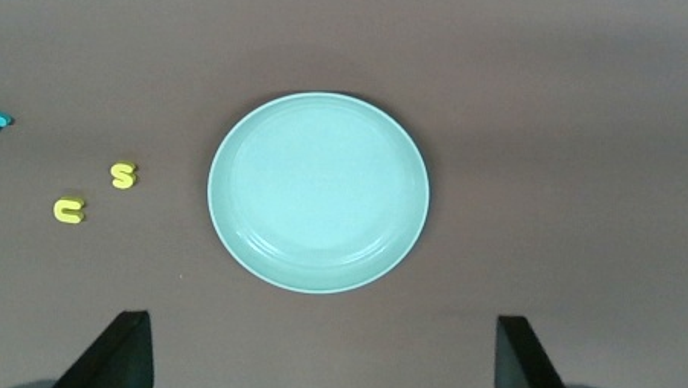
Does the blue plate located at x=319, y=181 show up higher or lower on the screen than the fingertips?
The blue plate located at x=319, y=181 is higher in the camera image.
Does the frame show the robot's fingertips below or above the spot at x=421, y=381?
The robot's fingertips appear above the spot at x=421, y=381 in the frame.
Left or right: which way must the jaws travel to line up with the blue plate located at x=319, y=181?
To reach the blue plate, the hand has to go left.
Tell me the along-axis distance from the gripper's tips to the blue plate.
The fingertips would come level with the blue plate after a forward move of 15.1 in.
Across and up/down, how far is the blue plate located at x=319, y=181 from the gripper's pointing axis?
To center the blue plate located at x=319, y=181 on the tool axis, the gripper moves 1.2 in left and 1.9 in down.
